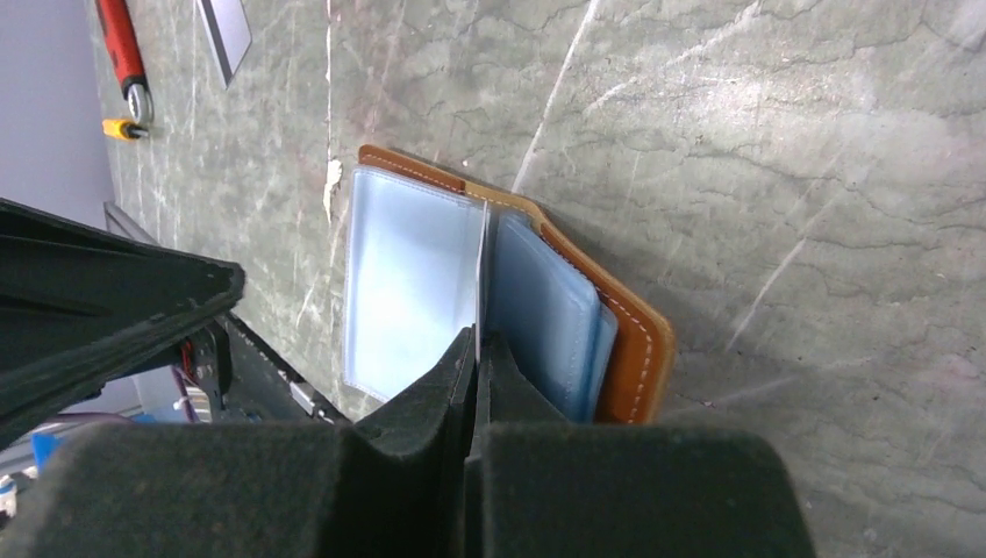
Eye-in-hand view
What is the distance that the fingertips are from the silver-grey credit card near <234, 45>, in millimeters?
about 250 millimeters

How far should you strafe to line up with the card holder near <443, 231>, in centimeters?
1.4 centimeters to the left

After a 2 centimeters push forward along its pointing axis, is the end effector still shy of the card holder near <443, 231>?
yes

